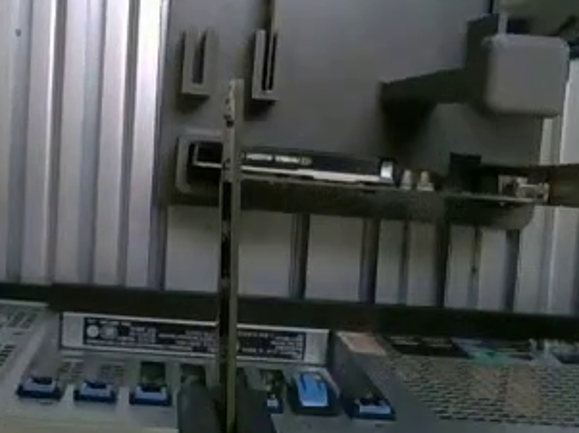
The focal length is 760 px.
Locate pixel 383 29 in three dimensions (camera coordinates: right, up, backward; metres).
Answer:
(0.049, 0.100, -0.417)

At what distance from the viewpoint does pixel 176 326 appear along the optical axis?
15.92 inches

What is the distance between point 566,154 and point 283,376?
20.3 cm

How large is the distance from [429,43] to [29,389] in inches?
10.96

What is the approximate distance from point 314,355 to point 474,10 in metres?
0.20

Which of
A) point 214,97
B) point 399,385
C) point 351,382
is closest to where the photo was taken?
point 399,385

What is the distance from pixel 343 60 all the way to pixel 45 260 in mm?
195

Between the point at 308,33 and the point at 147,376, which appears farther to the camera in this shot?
the point at 308,33

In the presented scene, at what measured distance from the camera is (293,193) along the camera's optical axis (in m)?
0.41

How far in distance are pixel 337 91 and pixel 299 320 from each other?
125 mm

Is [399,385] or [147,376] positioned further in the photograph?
[147,376]

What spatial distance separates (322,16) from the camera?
1.347 feet

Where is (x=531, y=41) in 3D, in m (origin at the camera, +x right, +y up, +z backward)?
(0.086, 0.063, -0.288)

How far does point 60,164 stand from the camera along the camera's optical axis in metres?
0.40

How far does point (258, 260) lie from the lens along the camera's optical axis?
1.397 ft

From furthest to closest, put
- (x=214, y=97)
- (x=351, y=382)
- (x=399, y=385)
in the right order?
(x=214, y=97) → (x=351, y=382) → (x=399, y=385)

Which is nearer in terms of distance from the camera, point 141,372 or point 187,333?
point 141,372

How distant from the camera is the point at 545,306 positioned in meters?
0.46

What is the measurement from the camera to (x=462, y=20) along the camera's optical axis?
0.42 metres

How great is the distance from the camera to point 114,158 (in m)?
0.41

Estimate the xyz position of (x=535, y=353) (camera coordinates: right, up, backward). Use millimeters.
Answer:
(123, -69, -415)

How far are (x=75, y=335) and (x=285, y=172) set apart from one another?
15.0 cm

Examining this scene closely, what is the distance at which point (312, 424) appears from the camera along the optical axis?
0.27 m
